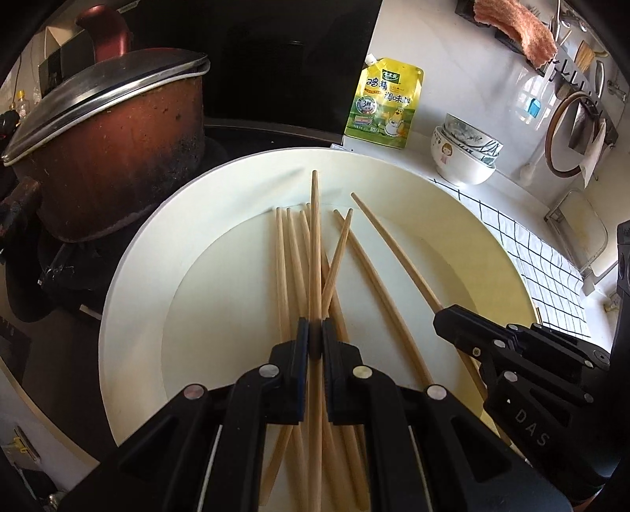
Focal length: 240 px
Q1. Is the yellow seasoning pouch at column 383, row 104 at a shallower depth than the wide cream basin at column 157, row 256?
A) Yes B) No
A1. B

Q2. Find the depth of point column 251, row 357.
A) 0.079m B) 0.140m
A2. B

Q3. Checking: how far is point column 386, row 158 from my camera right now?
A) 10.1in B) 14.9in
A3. B

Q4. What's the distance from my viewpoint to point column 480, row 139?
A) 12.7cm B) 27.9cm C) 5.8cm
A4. B

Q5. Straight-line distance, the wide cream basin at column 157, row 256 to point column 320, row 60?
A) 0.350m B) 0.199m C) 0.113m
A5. A

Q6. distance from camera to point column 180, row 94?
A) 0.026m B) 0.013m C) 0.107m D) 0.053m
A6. C

